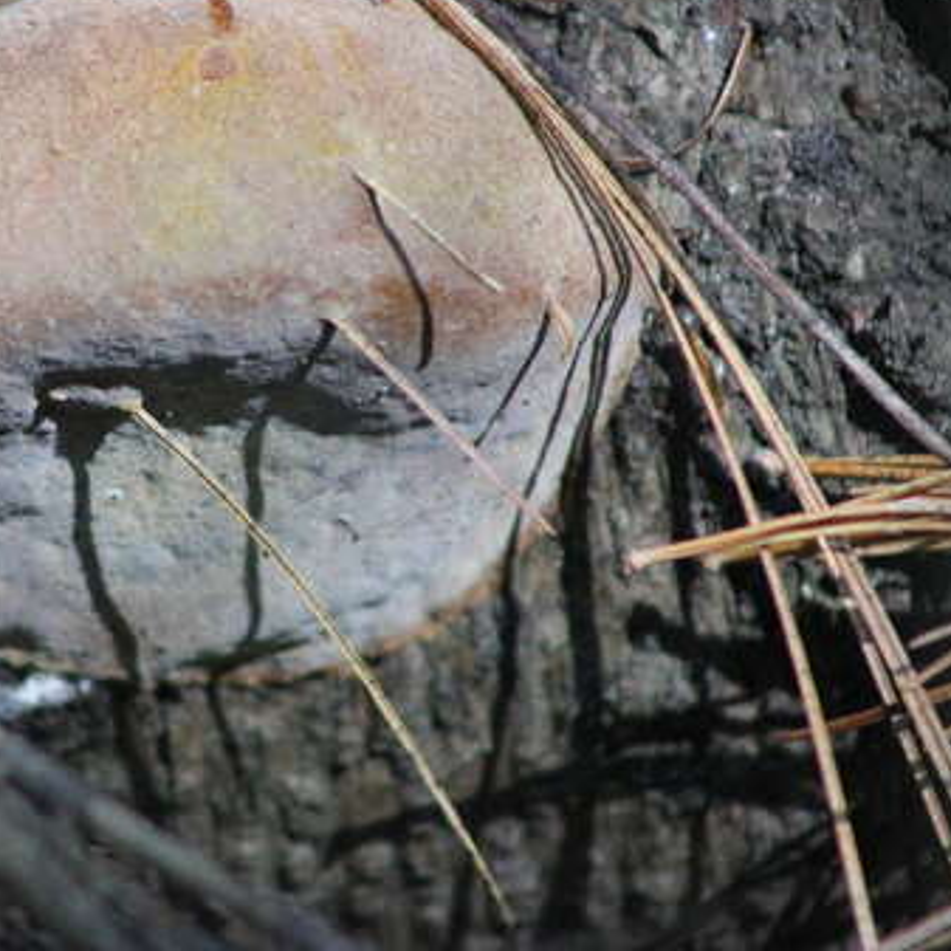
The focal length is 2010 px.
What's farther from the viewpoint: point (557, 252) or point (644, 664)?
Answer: Point (644, 664).
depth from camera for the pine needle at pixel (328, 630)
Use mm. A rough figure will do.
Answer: ~210 millimeters.
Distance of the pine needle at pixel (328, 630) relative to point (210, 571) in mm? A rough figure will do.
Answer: ~17 millimeters.
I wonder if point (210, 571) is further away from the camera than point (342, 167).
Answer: Yes.
